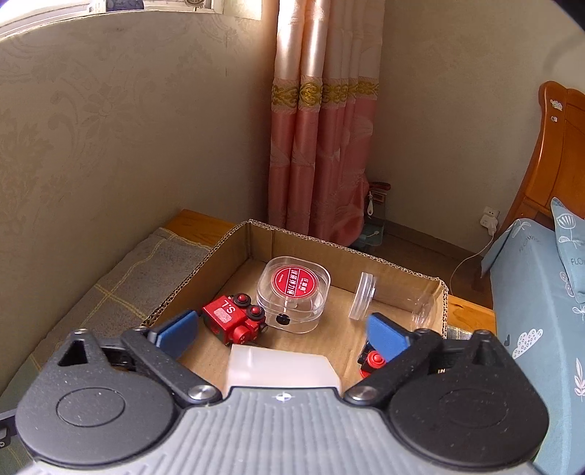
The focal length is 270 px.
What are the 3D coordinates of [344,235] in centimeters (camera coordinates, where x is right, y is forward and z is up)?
(23.6, 102.7, 5.8)

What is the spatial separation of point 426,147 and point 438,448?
1.247m

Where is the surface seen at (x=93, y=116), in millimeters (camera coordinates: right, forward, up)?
(-236, 249, 168)

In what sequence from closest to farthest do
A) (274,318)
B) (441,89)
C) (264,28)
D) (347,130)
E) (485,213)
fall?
(274,318)
(264,28)
(347,130)
(441,89)
(485,213)

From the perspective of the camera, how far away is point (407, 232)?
1.278 m

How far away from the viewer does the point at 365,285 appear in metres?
0.272

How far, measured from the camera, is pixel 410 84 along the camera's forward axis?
2.907ft

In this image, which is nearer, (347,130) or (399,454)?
(399,454)

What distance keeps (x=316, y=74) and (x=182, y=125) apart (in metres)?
0.287

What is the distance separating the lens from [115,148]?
302mm

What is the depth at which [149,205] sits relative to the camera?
403 millimetres

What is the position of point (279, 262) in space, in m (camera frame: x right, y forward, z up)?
(-0.003, 0.304, -0.014)

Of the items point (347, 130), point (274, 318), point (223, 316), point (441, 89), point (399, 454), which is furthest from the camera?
point (441, 89)

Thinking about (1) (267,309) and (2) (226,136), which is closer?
(1) (267,309)

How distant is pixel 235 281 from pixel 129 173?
225 mm

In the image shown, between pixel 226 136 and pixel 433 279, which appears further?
pixel 226 136

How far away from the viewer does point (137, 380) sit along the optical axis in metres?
0.056

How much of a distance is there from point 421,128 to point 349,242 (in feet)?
1.977

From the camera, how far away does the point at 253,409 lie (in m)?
0.052

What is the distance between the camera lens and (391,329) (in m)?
0.107

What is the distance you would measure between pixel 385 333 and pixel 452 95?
46.40 inches

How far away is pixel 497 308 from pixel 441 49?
1.035 m

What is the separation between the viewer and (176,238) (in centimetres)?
40.8
